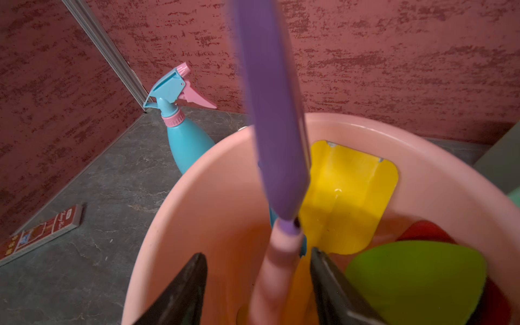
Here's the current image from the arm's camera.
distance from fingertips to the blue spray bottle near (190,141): 24.1 cm.
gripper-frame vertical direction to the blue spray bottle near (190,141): Down.
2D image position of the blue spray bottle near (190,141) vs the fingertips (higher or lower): Higher.
